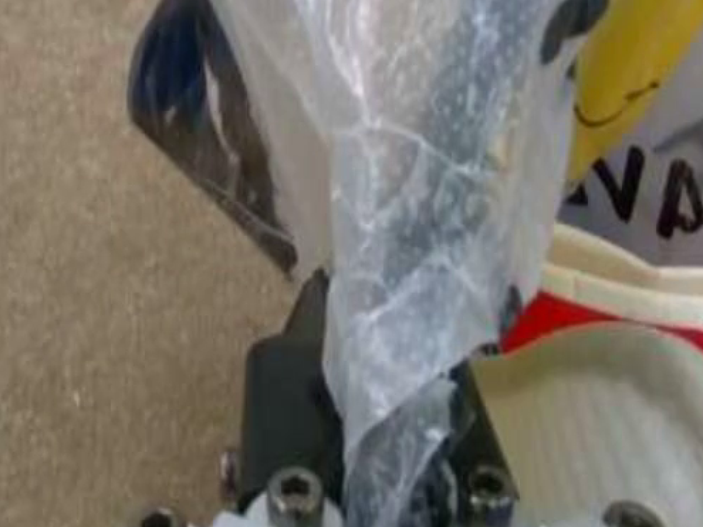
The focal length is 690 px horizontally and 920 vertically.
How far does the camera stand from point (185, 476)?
1.168 feet

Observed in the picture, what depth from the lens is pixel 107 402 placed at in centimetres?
35.7

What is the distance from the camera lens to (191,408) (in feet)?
1.218

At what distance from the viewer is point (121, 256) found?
39.2 cm

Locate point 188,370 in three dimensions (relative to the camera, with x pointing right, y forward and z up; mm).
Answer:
(-92, 379, -45)

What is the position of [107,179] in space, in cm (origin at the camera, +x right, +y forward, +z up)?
(-14.8, 40.9, 3.8)

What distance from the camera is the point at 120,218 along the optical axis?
1.319 feet

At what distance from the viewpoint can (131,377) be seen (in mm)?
366

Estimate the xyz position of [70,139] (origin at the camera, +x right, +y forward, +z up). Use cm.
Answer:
(-17.2, 41.1, 5.7)

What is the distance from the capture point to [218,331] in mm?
394

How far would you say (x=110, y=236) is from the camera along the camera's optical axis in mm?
395

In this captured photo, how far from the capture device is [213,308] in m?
0.399
